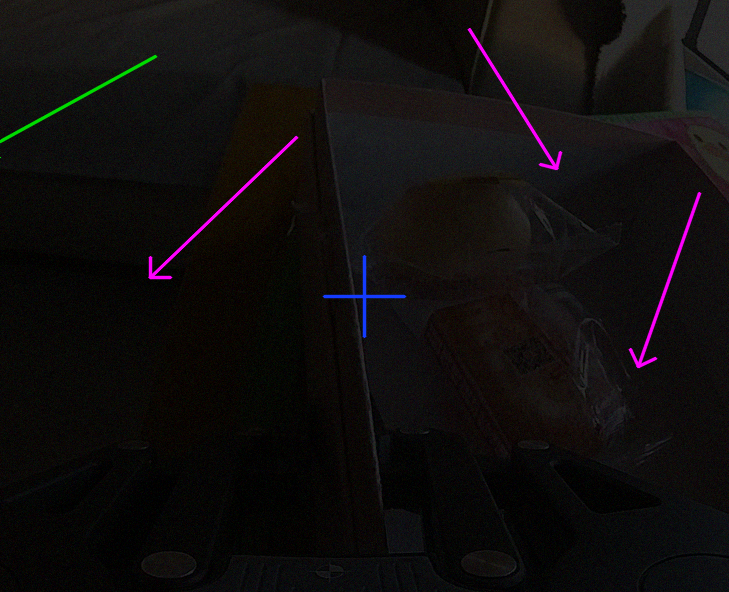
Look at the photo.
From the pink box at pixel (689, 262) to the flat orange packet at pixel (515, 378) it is 14 centimeters.
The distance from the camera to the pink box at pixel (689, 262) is 24 centimeters.
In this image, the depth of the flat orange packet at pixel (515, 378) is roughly 17 centimeters.
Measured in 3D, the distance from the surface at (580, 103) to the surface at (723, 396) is 54 centimeters.
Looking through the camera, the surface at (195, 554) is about 6 centimeters away.
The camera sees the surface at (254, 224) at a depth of 26 centimeters.
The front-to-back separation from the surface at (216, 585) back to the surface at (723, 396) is 16 centimeters.
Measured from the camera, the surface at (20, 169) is 67 centimeters away.
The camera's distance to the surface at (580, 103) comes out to 65 centimeters.
